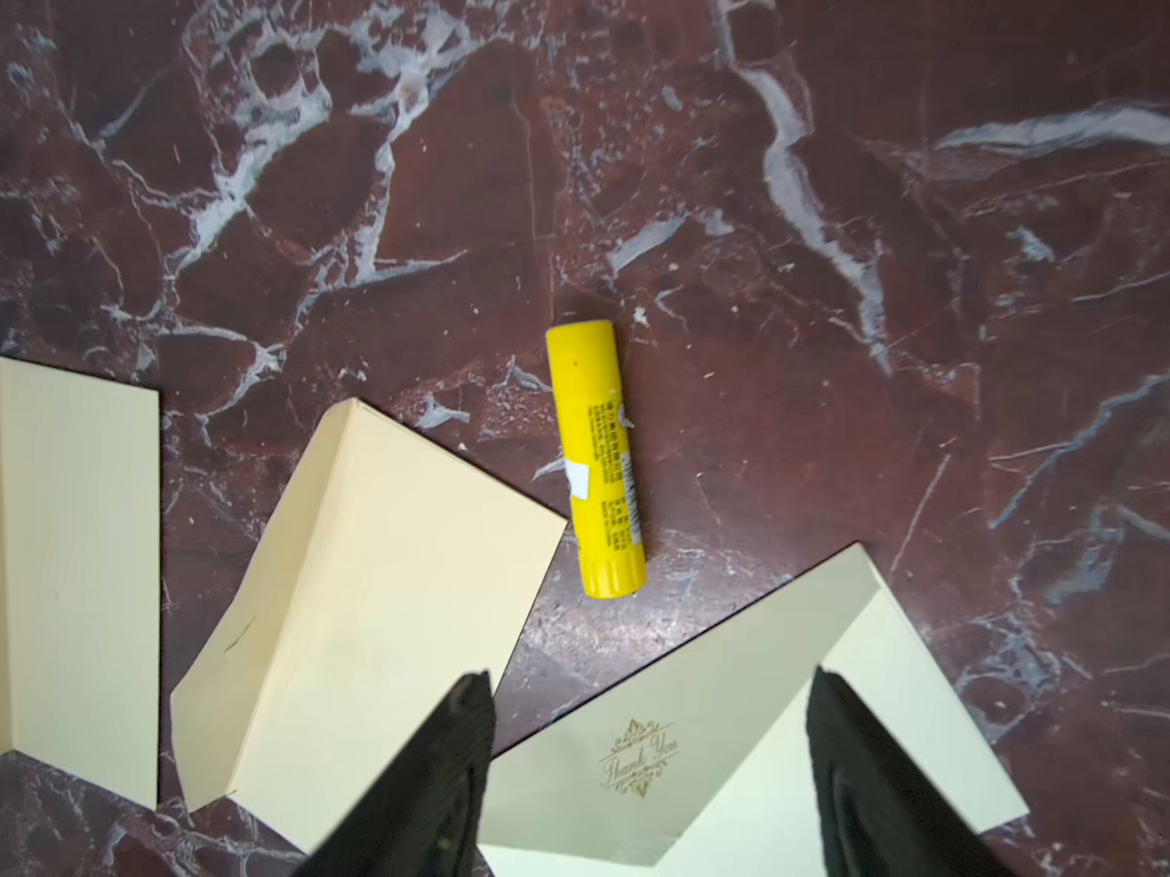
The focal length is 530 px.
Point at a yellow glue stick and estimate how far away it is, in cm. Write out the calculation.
Pixel: (583, 345)
Edges: (564, 464), (630, 455)
Span in pixels = sqrt((630 - 564)^2 + (464 - 455)^2) = 67 px
Real span: about 2.5 cm
Distance from the camera = focal length * real span / span in pixels = 530 * 2.5 / 67 = 19.8 cm
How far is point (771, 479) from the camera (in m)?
0.206
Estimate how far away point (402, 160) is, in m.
0.225
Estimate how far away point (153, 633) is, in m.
0.282
